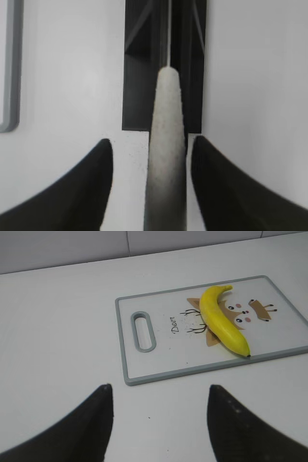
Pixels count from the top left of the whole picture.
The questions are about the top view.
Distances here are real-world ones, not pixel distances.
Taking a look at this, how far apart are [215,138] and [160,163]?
0.499ft

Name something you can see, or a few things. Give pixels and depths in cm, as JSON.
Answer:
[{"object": "stand", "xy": [140, 71], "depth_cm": 22.9}]

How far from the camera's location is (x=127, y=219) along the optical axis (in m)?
0.244

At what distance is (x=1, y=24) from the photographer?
0.225m

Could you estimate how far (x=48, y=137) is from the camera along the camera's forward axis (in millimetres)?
238

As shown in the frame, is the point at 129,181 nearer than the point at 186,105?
No

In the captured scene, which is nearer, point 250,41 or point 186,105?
point 186,105

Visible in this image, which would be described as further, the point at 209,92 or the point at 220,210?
the point at 209,92

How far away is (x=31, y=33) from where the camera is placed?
0.754 ft

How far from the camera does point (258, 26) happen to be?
23.0 centimetres

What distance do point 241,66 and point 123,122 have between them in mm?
127

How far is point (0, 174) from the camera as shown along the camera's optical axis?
0.240 meters

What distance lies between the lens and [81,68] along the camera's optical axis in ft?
0.763

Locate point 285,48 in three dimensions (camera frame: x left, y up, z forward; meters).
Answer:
(-0.127, 0.065, 0.231)

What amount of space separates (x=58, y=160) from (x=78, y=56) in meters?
0.103

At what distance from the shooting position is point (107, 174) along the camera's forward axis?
10.8 centimetres

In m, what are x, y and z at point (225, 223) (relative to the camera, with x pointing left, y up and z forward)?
(-0.022, -0.033, 0.077)

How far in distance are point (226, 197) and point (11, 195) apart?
0.783ft
